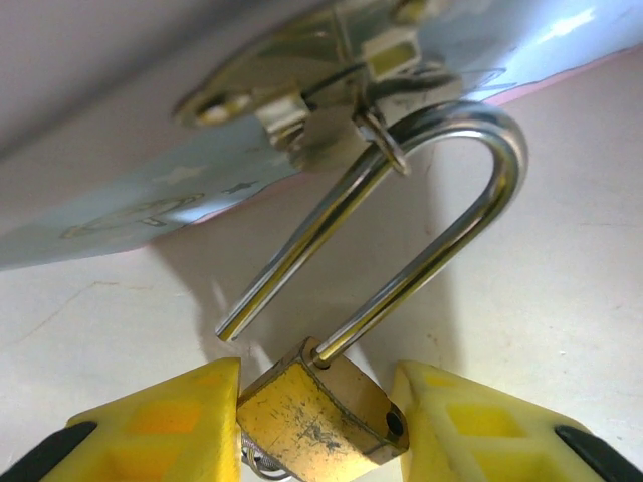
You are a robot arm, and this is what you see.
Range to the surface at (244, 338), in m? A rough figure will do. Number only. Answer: 0.10
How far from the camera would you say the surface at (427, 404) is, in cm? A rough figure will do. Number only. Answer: 7
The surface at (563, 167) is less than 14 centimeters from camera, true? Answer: yes
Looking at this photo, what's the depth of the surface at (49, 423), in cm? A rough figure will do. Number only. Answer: 12
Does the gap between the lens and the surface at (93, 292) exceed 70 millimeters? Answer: yes
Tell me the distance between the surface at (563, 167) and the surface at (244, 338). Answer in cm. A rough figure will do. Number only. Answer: 8
